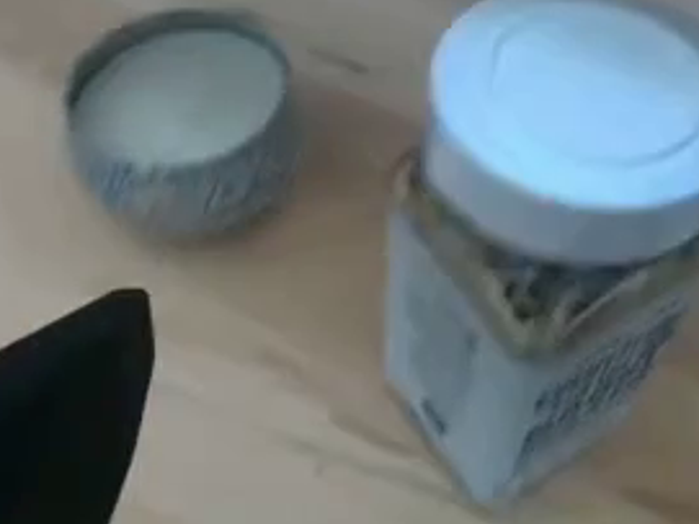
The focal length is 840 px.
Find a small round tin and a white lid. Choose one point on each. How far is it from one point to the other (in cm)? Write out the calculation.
Small round tin: at (181, 120), depth: about 21.3 cm
White lid: at (589, 135), depth: about 10.9 cm
Difference across the image: about 7.8 cm
Depth difference = 21.3 - 10.9 = 10.4 cm
Total distance = sqrt(difference across the image^2 + depth difference^2) = sqrt(7.8^2 + 10.4^2) = 13.0 cm
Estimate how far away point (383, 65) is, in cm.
27.0
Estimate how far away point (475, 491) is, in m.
0.180
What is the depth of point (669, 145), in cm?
10.7
